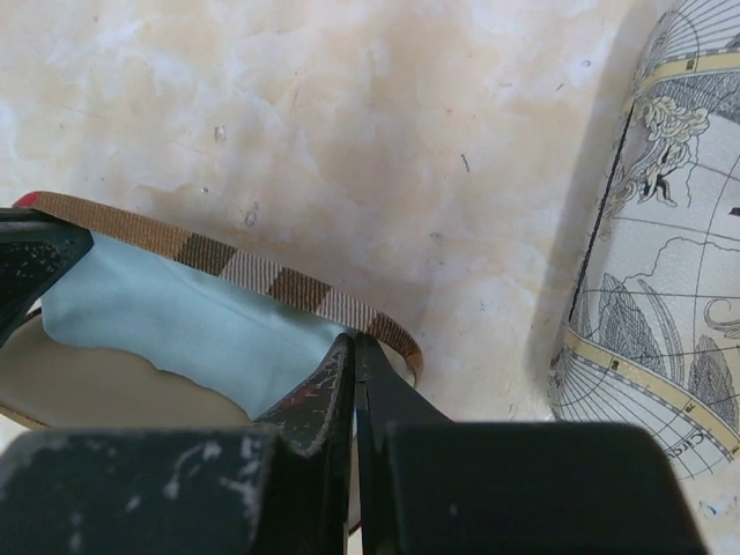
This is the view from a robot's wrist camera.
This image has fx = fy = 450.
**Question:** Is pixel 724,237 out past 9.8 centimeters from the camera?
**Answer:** Yes

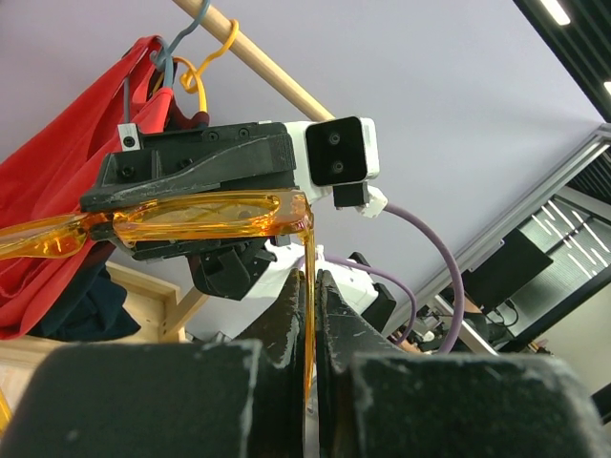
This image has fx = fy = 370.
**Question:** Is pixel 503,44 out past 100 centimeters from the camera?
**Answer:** No

